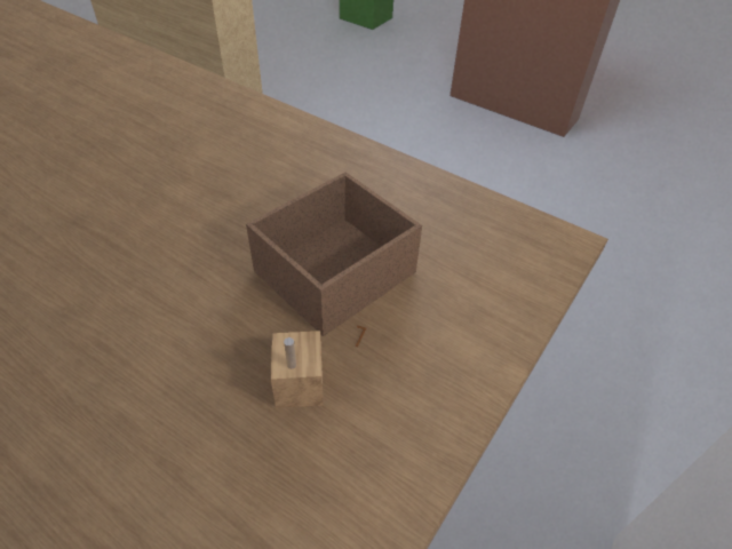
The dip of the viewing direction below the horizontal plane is 47°.
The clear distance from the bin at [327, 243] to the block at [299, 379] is 3.7 centimeters.
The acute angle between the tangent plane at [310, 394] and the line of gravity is 0°.
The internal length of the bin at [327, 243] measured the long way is 16.0 centimeters.
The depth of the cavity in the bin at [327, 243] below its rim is 8.4 centimeters.
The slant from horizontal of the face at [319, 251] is 0°.
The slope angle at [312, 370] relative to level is 1°.
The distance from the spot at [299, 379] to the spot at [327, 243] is 27.4 centimeters.
